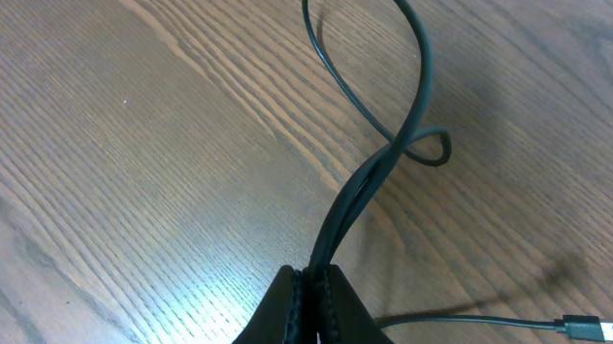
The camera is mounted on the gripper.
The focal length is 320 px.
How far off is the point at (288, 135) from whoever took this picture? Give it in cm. The point at (288, 135) appears at a camera distance of 26.1 cm.
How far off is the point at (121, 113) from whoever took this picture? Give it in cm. The point at (121, 113) appears at a camera distance of 27.2 cm.
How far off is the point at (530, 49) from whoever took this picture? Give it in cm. The point at (530, 49) appears at a camera distance of 26.8 cm.
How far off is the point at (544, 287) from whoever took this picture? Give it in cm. The point at (544, 287) appears at a camera distance of 22.9 cm.
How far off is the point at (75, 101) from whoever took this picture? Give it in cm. The point at (75, 101) appears at a camera distance of 27.6 cm.
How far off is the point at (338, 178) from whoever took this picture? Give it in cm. The point at (338, 178) appears at a camera distance of 25.2 cm.
